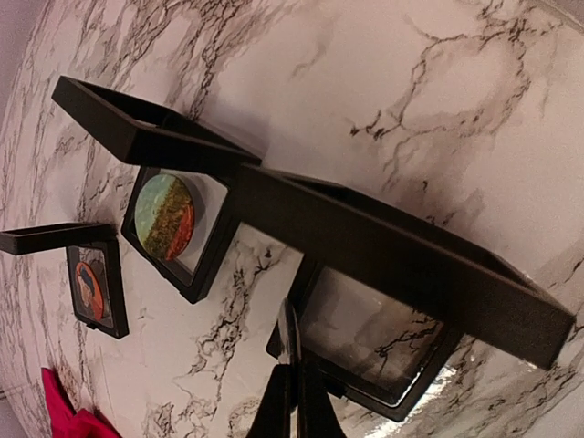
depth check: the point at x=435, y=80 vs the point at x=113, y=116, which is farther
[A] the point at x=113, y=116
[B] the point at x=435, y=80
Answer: B
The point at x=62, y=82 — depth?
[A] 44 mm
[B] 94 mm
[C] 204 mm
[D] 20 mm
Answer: B
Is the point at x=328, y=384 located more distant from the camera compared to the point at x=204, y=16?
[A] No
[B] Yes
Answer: A
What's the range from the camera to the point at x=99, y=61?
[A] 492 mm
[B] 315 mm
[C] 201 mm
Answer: C
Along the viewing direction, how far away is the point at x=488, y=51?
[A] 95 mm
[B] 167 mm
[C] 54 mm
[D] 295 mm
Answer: A
